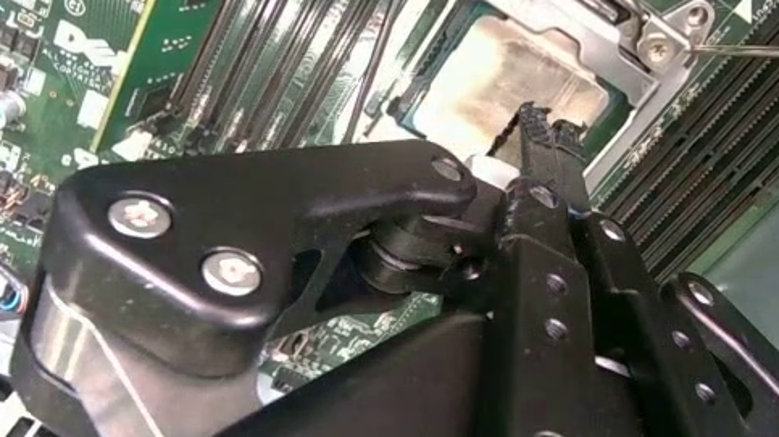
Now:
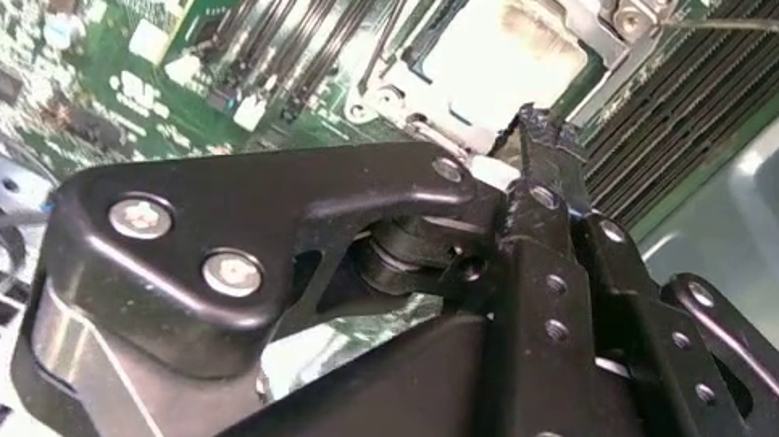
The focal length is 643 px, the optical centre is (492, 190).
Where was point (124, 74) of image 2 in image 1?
[77, 151]
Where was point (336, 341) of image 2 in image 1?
hidden
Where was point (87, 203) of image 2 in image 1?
on the gripper
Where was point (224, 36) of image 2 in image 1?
[181, 102]
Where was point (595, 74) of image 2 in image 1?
[619, 115]
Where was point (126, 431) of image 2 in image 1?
on the gripper
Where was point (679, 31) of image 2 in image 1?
[716, 57]
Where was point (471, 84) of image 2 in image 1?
[472, 136]
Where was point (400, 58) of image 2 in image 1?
[387, 112]
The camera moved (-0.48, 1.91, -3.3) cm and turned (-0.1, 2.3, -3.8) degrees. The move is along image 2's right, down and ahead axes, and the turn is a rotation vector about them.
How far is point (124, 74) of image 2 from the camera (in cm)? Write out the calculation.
Same point in image 1: (77, 151)
Lens distortion: small
Corrected for the turn = (77, 151) rotated by (0.1, -2.3, 3.8) degrees = (43, 120)
Shift in x = 43 - 124 = -81 px
Pixels from centre = 43 - 492 = -449 px
Depth = (focal length × move right - pixels from centre × move ahead) / shift = (643 × (-0.48) - (-449) × (-3.3)) / (-81) = (-308.64 - 1481.7) / (-81) = -1790.34 / (-81) = 22.1 cm
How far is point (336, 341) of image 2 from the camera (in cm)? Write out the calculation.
Same point in image 1: hidden, so can't triangulate
Depth by eye ≈ 30.2 cm
